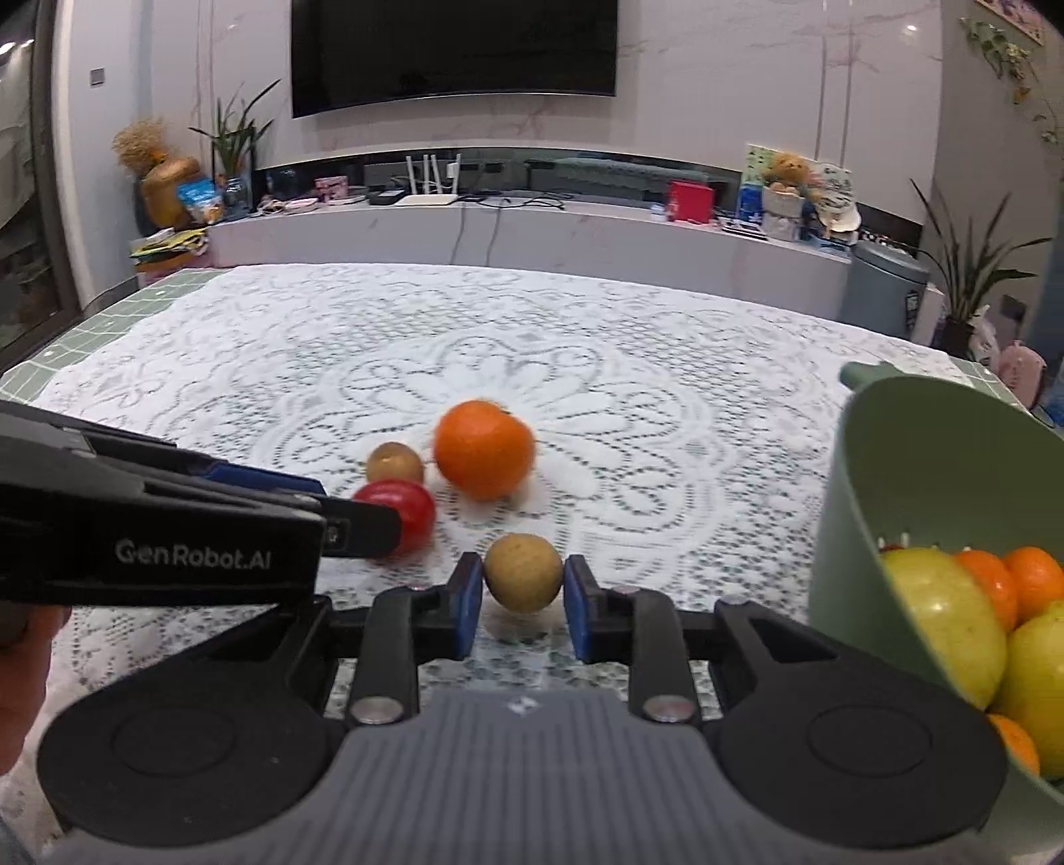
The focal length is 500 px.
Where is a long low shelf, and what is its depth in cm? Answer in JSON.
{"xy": [532, 225], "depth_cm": 144.4}
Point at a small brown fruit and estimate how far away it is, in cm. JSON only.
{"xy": [523, 571], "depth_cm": 13.8}
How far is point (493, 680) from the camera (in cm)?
15.2
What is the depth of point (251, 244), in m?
1.685
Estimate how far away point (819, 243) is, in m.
1.340
